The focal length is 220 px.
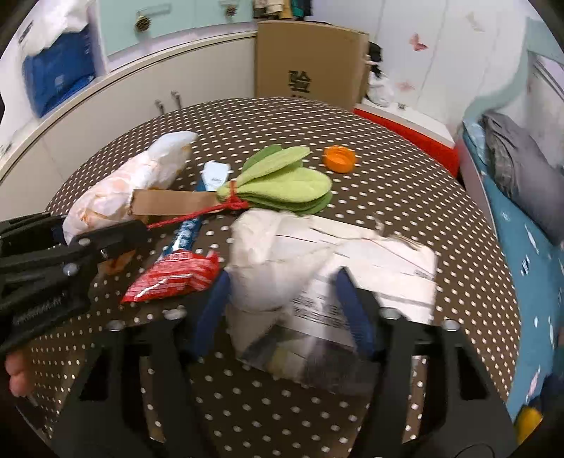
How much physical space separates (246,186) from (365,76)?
124.4 cm

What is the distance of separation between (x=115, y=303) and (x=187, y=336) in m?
0.096

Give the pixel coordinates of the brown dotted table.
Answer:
[405, 169]

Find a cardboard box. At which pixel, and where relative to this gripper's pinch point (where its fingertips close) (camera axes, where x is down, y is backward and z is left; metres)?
(310, 59), offset (-0.669, -0.577, -0.106)

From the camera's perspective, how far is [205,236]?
0.148m

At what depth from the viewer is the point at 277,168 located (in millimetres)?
153

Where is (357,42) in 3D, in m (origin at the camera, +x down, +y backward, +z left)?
(-0.650, -0.584, -0.276)

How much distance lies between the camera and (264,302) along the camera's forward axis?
3.87 inches

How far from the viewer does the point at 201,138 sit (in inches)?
8.88

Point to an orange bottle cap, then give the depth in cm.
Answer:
[339,158], 19.5 cm

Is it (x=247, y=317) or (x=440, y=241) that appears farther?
(x=440, y=241)

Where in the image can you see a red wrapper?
(173, 278)

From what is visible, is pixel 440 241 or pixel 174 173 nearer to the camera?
pixel 174 173

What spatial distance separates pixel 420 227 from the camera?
16.2 centimetres

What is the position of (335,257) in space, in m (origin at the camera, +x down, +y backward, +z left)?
(0.024, -0.124, -0.030)

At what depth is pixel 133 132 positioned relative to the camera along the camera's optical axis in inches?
9.57

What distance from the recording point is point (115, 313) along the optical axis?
0.344ft

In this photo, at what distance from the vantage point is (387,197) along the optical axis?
0.597ft

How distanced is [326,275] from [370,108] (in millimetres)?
1282

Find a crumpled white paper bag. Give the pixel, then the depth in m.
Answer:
[317, 267], 0.113 m

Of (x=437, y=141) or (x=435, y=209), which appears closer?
(x=435, y=209)

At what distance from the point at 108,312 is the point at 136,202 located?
0.275 feet

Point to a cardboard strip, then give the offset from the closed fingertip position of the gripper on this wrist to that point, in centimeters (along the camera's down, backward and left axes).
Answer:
[173, 202], offset (-4.5, 0.4, 7.1)
